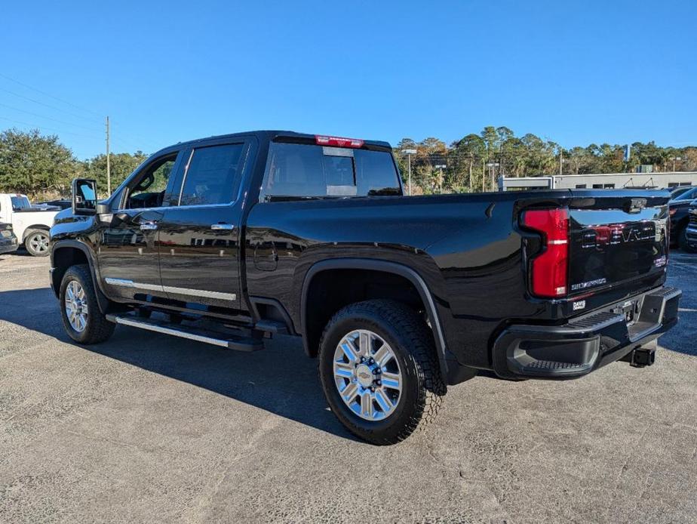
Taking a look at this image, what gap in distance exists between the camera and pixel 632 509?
2.62 m

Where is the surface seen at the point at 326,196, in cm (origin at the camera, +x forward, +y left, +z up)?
(463, 19, 55)

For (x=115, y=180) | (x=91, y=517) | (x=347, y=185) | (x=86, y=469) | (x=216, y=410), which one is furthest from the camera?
(x=115, y=180)

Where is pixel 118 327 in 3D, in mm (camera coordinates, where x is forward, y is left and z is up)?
(6809, 2874, -814)

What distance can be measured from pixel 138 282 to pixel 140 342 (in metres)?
1.20

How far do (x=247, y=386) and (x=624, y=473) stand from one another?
110 inches

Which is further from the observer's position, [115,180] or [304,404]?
[115,180]

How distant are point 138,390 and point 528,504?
124 inches

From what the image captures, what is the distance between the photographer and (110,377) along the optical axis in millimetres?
4832

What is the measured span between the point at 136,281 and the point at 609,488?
13.6ft

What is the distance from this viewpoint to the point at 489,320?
2.80 meters

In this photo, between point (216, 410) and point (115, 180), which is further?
point (115, 180)

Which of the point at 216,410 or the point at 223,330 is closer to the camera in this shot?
the point at 216,410

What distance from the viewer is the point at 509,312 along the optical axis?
8.98 ft

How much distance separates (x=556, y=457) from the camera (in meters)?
3.16

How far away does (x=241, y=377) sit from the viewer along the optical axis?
4723mm

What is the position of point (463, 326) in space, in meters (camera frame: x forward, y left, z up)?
(2.89, -0.61, -0.34)

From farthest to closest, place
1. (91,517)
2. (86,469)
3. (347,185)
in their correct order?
(347,185), (86,469), (91,517)

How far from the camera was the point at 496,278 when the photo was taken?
9.01 ft

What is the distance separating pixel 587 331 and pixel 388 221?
1.20 meters

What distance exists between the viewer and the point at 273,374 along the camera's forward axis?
478cm

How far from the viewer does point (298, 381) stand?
4.58 meters

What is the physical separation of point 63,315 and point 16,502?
3558 mm
